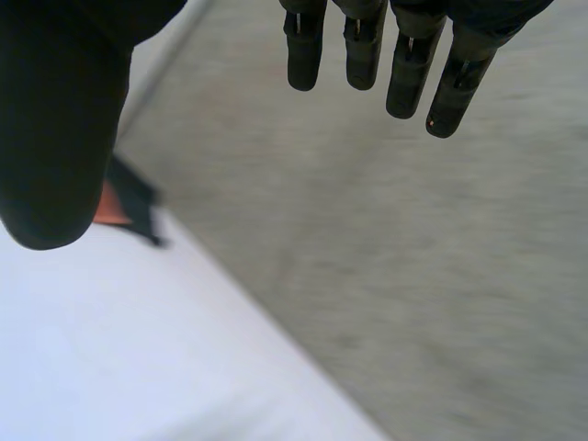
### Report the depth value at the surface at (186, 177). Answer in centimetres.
83.1 cm.

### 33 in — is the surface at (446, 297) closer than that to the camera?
Yes.

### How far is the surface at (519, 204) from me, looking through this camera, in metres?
0.560 m.

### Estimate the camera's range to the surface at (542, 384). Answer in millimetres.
511 mm.

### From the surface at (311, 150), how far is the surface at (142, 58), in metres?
0.526 m.

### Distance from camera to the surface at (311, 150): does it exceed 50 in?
No.

